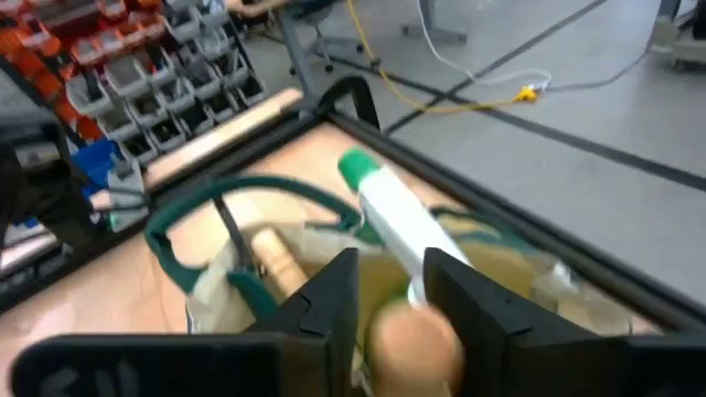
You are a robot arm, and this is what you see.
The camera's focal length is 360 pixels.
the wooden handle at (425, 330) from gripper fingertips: 3 cm
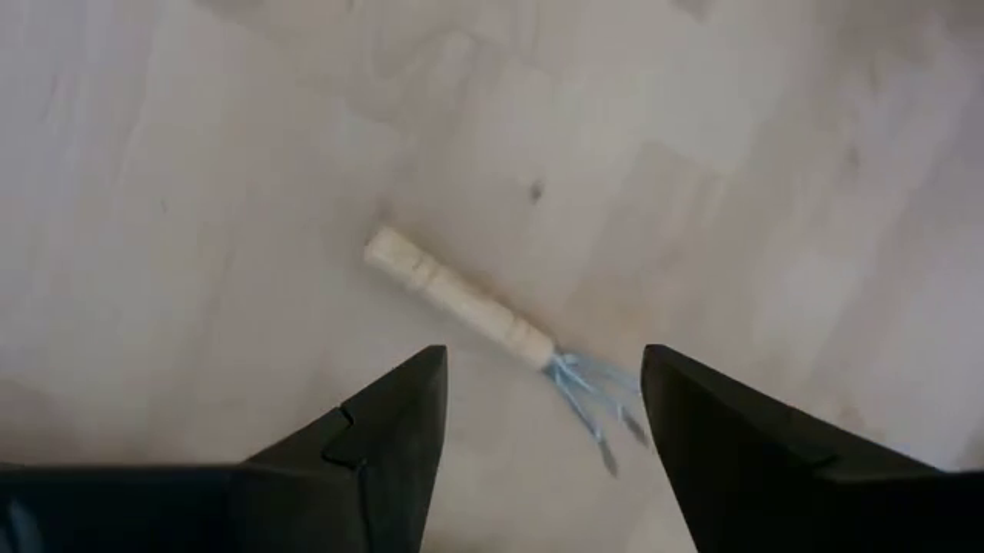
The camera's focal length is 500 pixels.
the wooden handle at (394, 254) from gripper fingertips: 12 cm
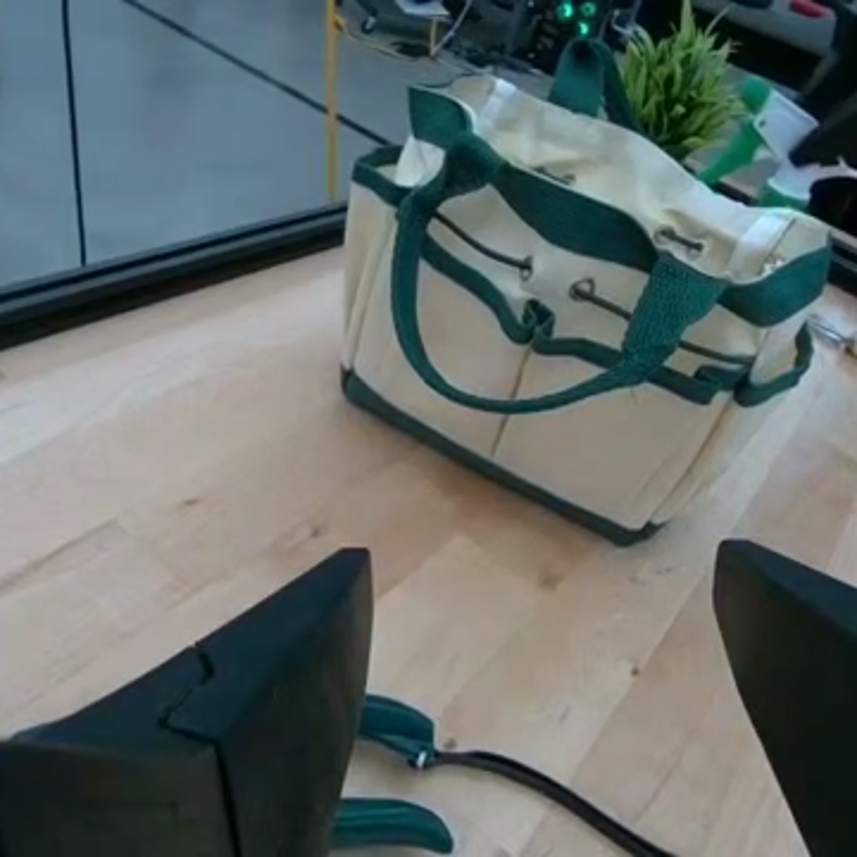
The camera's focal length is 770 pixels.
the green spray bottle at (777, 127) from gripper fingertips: 44 cm
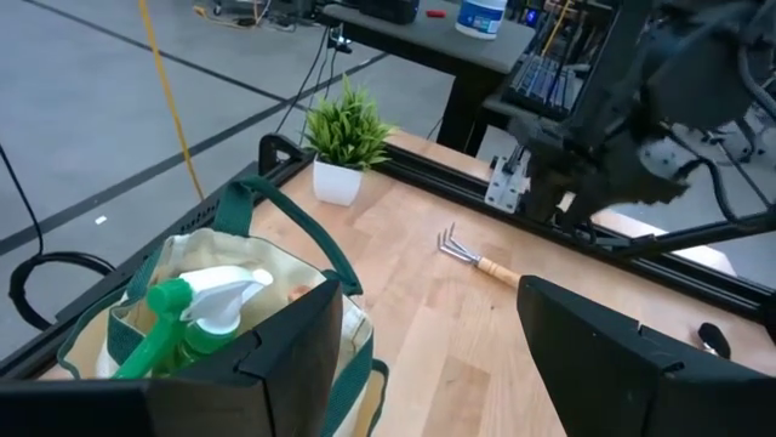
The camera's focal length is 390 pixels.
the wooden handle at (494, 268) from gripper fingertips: 43 cm
